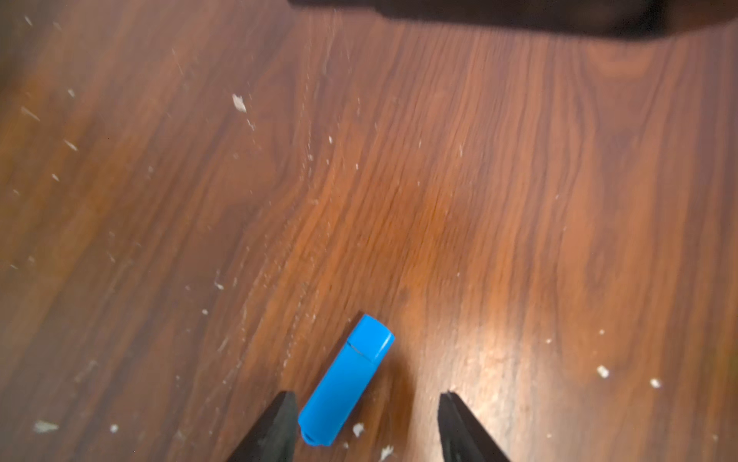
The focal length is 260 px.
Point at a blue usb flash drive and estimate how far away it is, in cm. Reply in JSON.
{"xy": [339, 390], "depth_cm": 10.8}
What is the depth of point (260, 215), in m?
0.131
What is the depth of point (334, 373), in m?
0.109
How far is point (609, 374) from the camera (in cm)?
12.1
